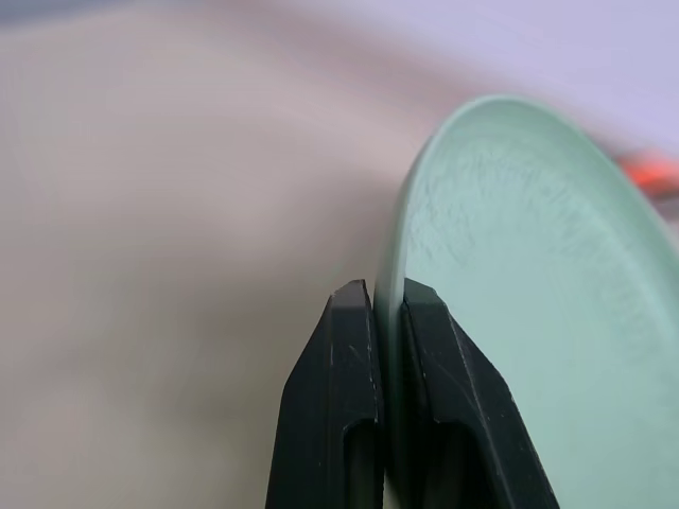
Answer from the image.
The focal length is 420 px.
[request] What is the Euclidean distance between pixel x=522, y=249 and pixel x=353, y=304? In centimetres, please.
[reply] Roughly 10.7 cm
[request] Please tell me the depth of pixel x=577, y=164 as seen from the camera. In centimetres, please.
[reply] Roughly 18.6 cm
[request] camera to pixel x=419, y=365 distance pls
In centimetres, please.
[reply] Roughly 6.7 cm
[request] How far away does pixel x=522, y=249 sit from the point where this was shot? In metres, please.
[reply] Roughly 0.159 m
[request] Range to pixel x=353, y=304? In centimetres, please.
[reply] Roughly 7.6 cm
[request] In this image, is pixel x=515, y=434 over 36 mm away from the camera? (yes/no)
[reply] Yes
